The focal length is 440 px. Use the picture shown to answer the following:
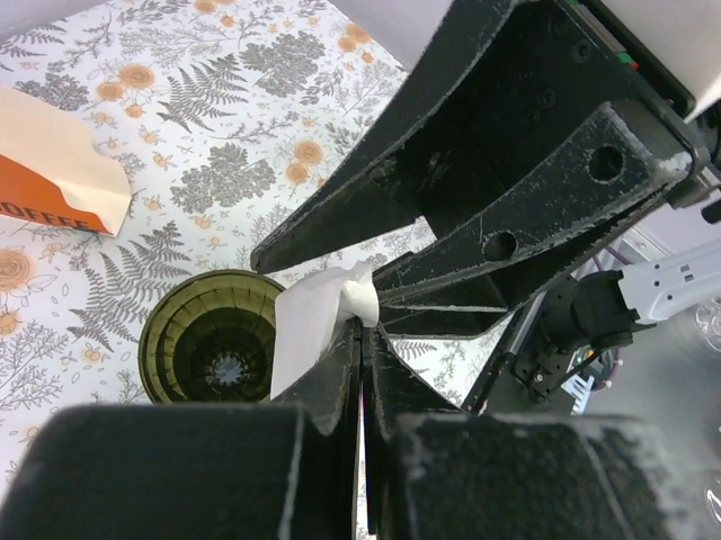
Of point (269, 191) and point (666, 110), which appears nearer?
point (666, 110)

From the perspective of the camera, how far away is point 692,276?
1.438ft

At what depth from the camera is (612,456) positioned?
0.032 meters

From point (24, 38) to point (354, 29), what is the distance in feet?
1.523

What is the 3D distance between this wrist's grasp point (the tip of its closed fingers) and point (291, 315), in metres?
0.026

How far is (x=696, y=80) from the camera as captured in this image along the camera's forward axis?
0.098 m

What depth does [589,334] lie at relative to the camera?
0.530 meters

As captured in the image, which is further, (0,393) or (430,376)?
(430,376)

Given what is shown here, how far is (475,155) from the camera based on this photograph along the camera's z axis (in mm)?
155

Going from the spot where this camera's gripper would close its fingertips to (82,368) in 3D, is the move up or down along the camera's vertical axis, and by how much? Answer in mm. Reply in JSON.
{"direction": "down", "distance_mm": 74}

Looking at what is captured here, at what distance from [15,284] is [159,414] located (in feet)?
1.692

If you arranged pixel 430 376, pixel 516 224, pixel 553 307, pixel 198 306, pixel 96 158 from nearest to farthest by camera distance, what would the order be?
pixel 516 224 < pixel 198 306 < pixel 96 158 < pixel 430 376 < pixel 553 307

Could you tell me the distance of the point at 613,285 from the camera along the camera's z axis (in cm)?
50.2

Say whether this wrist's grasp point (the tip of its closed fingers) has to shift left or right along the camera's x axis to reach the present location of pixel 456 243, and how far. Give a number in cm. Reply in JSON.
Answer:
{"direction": "right", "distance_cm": 2.8}

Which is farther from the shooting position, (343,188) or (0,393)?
(0,393)

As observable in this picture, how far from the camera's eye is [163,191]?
1.697 ft

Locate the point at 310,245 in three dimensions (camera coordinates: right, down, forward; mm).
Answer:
(-21, -9, 164)

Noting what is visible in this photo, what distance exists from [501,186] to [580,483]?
13.2 cm

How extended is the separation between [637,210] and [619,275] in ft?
1.490

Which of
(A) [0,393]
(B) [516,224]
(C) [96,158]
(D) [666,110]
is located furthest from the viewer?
(C) [96,158]

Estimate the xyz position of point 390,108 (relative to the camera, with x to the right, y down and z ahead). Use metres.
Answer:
(0.007, -0.053, 0.142)

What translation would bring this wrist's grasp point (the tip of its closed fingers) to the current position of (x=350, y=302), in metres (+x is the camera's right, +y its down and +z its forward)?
(-0.003, -0.010, -0.014)

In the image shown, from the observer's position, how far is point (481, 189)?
15.9 cm

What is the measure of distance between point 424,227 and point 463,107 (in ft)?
1.607

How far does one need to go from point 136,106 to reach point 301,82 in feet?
0.758

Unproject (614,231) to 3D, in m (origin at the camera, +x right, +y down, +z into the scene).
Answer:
(0.064, -0.010, 0.114)

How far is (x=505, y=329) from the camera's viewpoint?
1.988 feet
